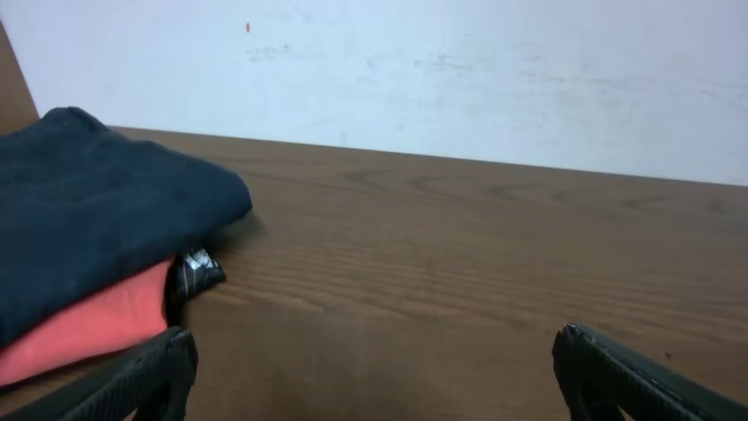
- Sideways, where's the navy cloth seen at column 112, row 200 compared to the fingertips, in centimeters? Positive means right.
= -20.0
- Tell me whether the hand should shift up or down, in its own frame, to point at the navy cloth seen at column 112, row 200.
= down
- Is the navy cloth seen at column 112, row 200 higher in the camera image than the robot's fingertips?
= yes
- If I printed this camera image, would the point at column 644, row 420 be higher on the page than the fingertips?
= no
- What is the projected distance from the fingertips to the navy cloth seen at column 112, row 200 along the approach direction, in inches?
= 7.4
